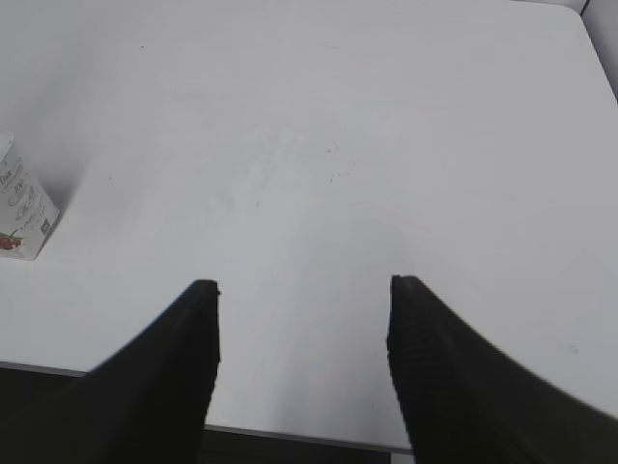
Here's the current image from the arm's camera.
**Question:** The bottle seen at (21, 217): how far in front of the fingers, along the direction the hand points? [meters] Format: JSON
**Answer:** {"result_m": 0.24}

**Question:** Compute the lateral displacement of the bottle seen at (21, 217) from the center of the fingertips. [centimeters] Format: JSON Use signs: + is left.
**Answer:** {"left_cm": 21}

